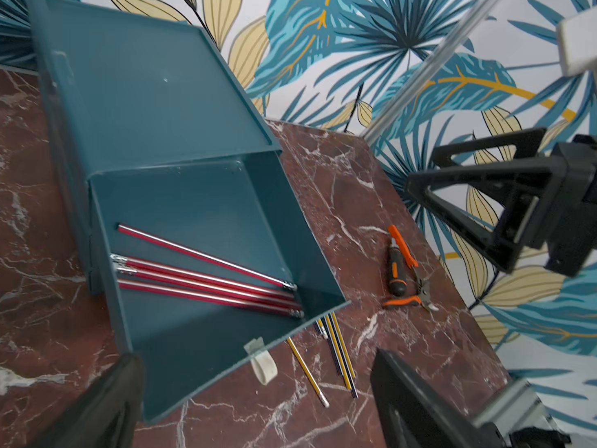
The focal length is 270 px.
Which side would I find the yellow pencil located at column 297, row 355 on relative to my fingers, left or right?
I'm going with right.

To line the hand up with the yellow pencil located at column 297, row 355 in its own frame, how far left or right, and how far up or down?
Move 6.1 cm to the right and 29.0 cm down.

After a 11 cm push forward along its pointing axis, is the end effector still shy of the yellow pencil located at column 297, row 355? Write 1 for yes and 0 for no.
1

